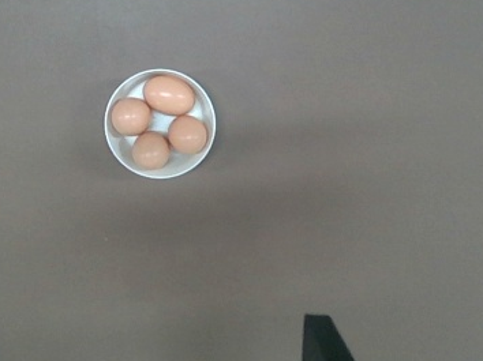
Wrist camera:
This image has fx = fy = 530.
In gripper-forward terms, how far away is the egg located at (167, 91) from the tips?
Depth-wise, along the approach, the egg located at (167, 91) lies in front of the fingers by 41.1 cm.
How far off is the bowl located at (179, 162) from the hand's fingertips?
Measured at the fingertips, my distance to the bowl located at (179, 162) is 42.2 cm.
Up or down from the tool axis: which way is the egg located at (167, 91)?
To aim directly at the egg located at (167, 91), the end effector must shift, in its own frame, up.
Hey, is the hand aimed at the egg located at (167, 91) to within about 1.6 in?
No
